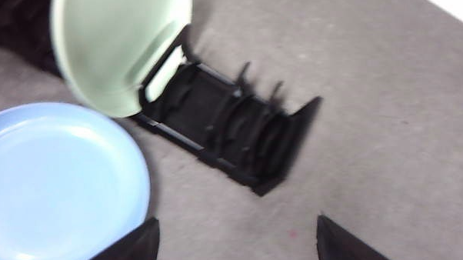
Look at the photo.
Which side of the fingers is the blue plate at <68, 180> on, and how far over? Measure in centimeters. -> left 18.2
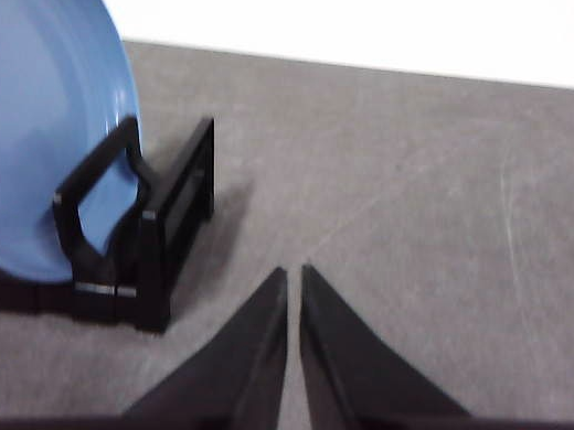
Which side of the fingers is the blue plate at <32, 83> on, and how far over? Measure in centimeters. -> left 15.5
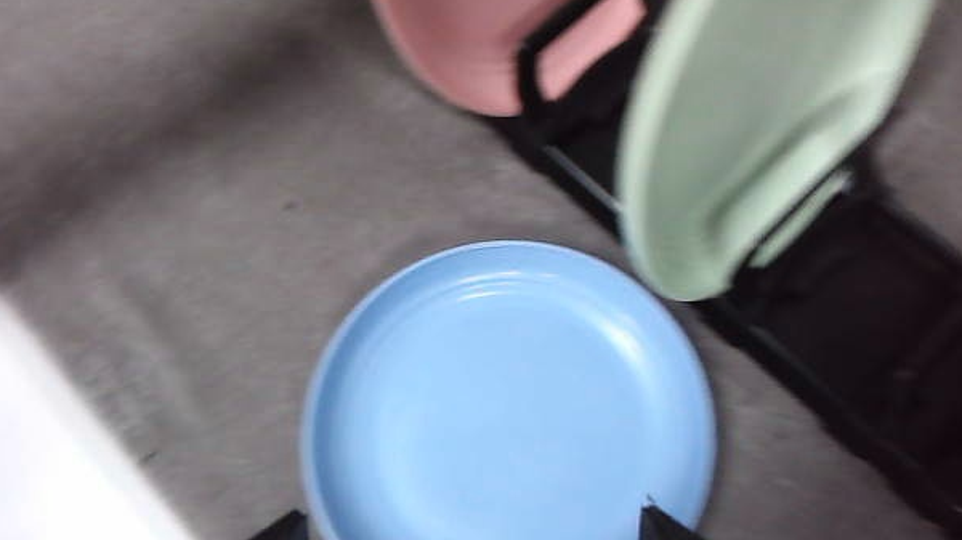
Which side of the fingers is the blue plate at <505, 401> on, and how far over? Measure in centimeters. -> right 1.9
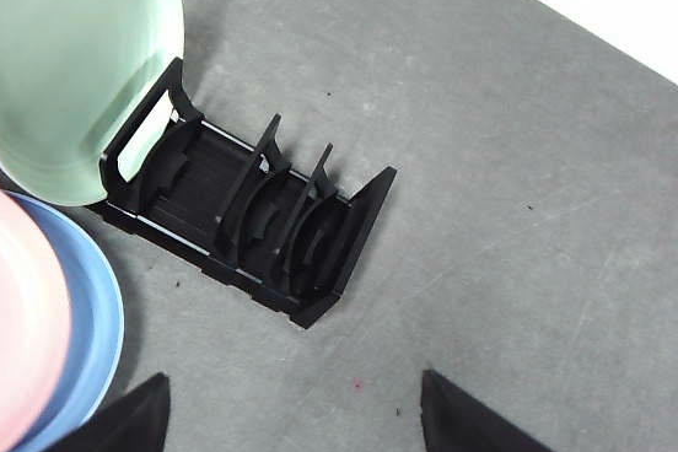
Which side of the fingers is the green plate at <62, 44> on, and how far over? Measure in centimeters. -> left 14.7
